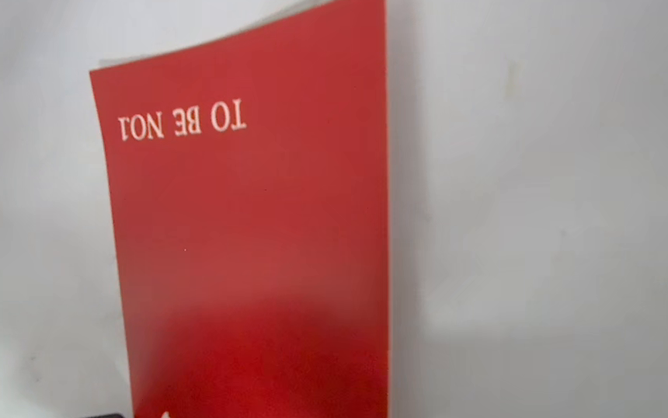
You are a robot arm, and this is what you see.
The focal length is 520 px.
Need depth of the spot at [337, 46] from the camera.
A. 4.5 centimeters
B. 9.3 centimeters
B. 9.3 centimeters
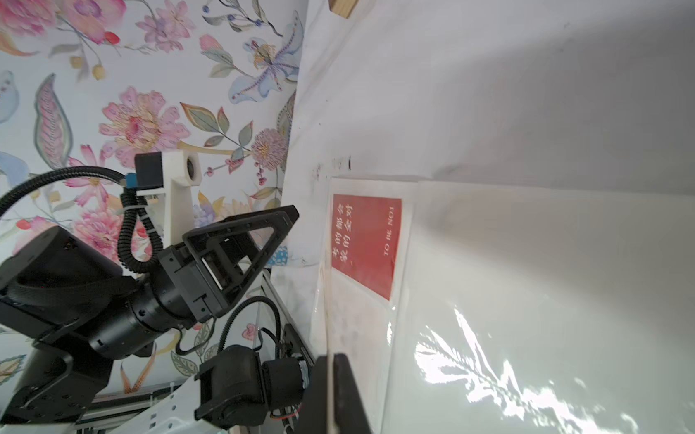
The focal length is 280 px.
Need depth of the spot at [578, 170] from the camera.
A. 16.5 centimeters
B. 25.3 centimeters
A. 16.5 centimeters
